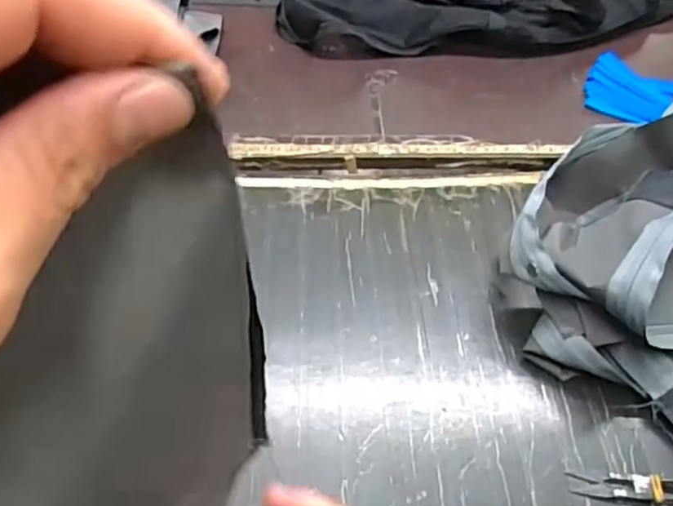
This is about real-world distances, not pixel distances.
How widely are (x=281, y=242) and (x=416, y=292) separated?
0.166 meters

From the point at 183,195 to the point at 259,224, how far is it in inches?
23.67

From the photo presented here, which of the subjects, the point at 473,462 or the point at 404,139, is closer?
the point at 473,462

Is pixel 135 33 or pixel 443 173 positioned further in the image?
pixel 443 173

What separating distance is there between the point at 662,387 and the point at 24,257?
0.594 metres

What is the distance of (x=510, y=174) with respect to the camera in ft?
2.798

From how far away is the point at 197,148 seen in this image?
166 mm

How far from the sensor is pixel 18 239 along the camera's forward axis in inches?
5.10

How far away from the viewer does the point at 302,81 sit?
0.958m

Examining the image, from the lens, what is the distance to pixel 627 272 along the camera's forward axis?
575mm

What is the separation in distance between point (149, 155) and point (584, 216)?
26.30 inches

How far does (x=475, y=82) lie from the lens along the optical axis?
3.181 ft

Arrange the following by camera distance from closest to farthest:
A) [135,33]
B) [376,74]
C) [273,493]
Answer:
[135,33], [273,493], [376,74]

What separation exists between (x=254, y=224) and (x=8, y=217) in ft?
2.098

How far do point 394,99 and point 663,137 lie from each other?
1.201 feet

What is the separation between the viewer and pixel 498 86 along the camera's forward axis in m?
0.970

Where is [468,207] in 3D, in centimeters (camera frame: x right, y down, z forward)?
(16.3, -5.6, 80.6)

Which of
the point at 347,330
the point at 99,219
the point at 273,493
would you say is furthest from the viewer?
the point at 347,330

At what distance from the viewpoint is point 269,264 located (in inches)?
28.77

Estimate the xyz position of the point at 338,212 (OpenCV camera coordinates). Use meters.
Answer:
(0.003, -0.049, 0.795)

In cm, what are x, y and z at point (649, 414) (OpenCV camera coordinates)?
(28.7, 14.8, 59.1)

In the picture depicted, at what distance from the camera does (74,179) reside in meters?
0.140
